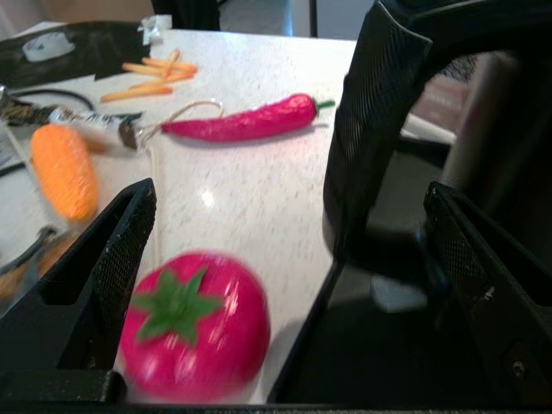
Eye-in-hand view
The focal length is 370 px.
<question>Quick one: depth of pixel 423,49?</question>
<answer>I'd say 4.3 inches.</answer>
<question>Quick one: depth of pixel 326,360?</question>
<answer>I'd say 8.6 inches.</answer>
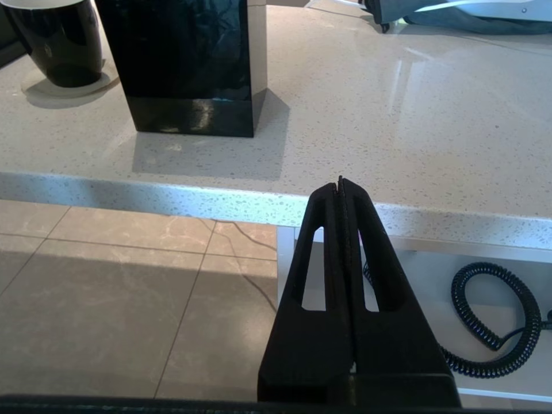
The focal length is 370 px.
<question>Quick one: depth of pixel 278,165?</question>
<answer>I'd say 13.4 inches.</answer>
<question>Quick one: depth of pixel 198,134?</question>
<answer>I'd say 15.1 inches.</answer>
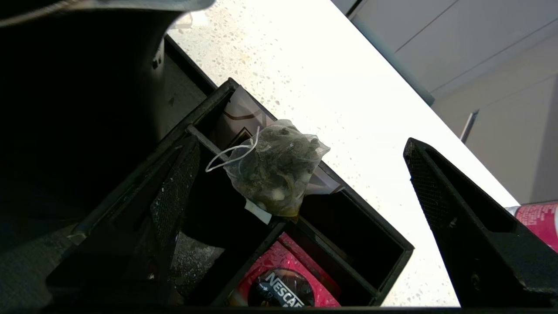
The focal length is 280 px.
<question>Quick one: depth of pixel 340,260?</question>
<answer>I'd say 7.0 inches.</answer>
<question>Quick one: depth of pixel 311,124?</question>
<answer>I'd say 12.2 inches.</answer>
